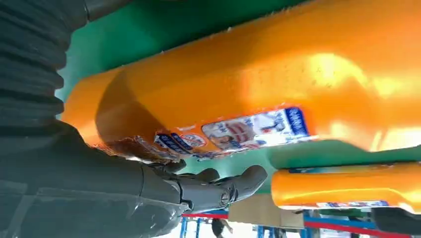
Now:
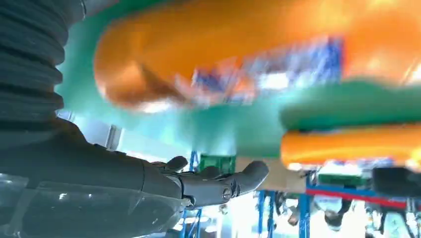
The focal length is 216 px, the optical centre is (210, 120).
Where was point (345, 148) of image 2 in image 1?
[336, 189]
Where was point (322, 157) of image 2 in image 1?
[314, 198]
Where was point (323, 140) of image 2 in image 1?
[314, 180]
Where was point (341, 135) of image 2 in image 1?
[332, 176]
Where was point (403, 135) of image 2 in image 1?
[393, 177]
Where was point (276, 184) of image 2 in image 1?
[272, 220]
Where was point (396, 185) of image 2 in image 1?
[397, 221]
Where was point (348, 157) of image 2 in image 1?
[340, 199]
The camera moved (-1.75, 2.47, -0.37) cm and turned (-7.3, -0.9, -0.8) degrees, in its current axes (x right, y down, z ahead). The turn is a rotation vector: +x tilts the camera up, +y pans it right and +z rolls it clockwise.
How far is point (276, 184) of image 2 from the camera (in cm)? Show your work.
Same point in image 1: (272, 220)
Lens distortion: small
With the camera's turn undone = (272, 220) rotated by (7.3, 0.9, 0.8) degrees = (271, 189)
Disparity in x = 271 - 276 = -5 px, too small to triangulate
Estimated depth ≈ 71.7 cm
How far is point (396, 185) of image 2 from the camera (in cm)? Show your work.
Same point in image 1: (397, 221)
Lens distortion: small
With the camera's turn undone = (397, 221) rotated by (7.3, 0.9, 0.8) degrees = (392, 193)
Disparity in y = 193 - 185 = 8 px, too small to triangulate
Estimated depth ≈ 67.6 cm
